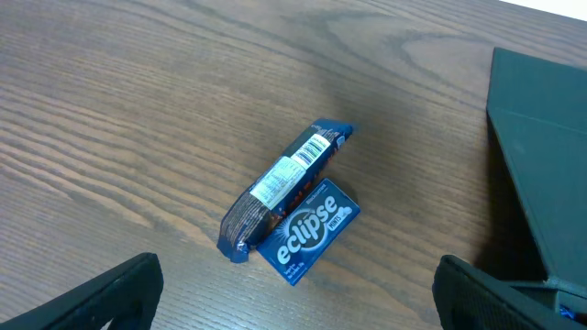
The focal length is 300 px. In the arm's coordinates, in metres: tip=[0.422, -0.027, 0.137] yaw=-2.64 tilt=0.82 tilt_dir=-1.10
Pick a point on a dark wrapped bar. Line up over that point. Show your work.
Dark wrapped bar: pixel (280, 187)
Going straight down, the gripper lands at: (287, 276)
Gap right in the image ~ -0.007 m
Gap up in the image ~ 0.063 m
Image right, in the arm's axes = (cos(yaw), sin(yaw)) = (cos(-2.64), sin(-2.64)) = (-0.877, -0.481)
Image up, in the arm's axes = (-sin(yaw), cos(yaw)) = (0.481, -0.877)
Move = gap right * image right + gap up * image up = -0.007 * (-0.877, -0.481) + 0.063 * (0.481, -0.877) = (0.036, -0.052) m
New position = tip + move = (0.422, -0.027) + (0.036, -0.052) = (0.458, -0.079) m
Distance to move = sqrt(0.036**2 + (-0.052)**2) = 0.063 m
Lined up already (within 0.02 m)? 0.063 >= 0.02, so no
